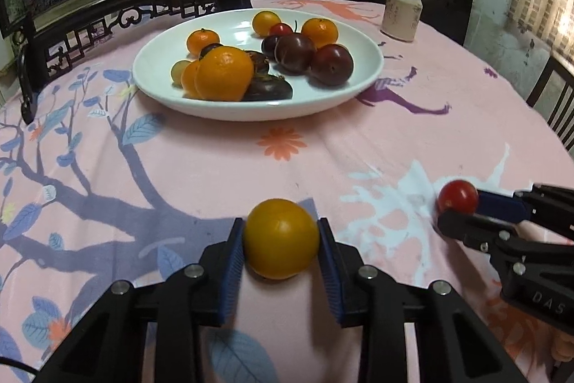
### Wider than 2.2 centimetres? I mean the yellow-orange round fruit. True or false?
true

